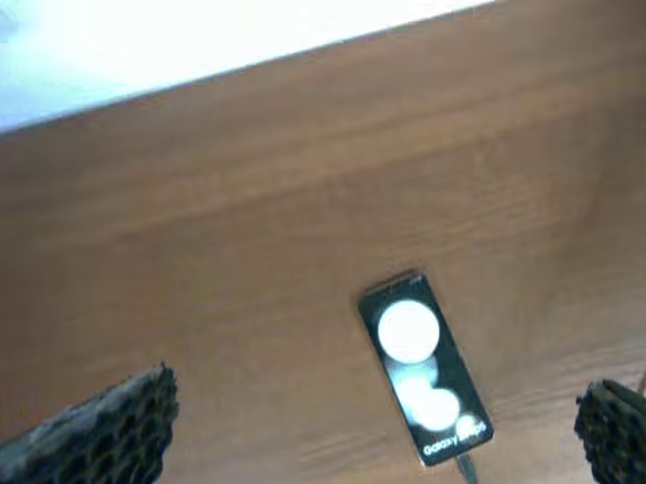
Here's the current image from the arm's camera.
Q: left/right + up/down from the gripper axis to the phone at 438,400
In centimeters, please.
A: 4.7 centimeters right, 23.3 centimeters down
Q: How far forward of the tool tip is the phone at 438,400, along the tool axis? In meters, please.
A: approx. 0.227 meters
